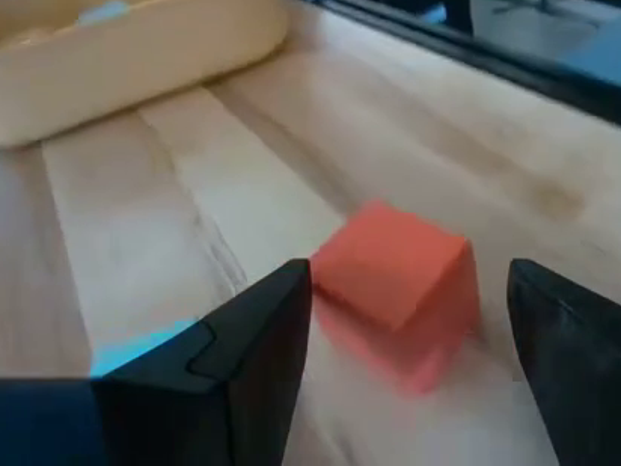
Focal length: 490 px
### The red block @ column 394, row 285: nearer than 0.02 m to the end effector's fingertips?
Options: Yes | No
Yes

